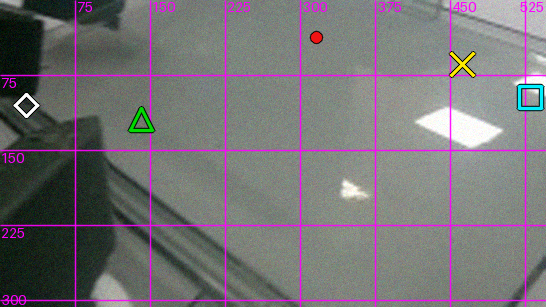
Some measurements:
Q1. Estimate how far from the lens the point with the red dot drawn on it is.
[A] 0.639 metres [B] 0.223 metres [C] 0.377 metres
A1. B

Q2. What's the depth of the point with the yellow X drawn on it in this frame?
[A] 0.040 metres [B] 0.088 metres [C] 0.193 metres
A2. C

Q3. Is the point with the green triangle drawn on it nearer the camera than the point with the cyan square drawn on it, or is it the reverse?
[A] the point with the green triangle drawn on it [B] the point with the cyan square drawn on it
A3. B

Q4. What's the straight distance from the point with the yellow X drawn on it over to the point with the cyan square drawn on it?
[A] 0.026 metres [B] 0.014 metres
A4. A

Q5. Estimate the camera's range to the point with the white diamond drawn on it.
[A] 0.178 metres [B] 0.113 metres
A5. A

